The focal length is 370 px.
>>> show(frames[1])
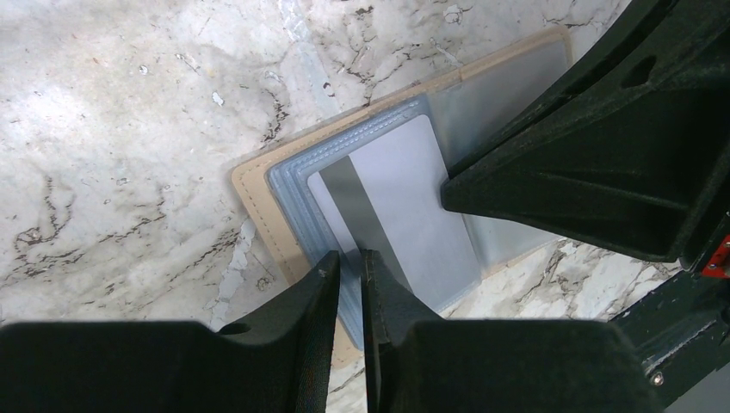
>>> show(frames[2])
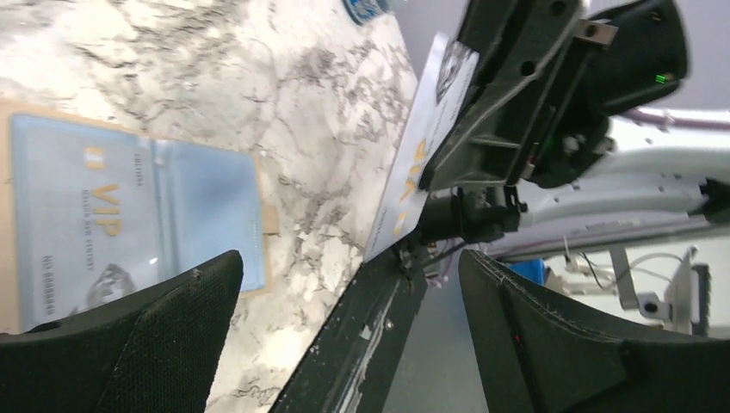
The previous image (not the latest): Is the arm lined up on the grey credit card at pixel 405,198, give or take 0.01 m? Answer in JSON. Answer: {"value": false}
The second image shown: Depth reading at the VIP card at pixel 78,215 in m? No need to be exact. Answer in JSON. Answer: {"value_m": 0.17}
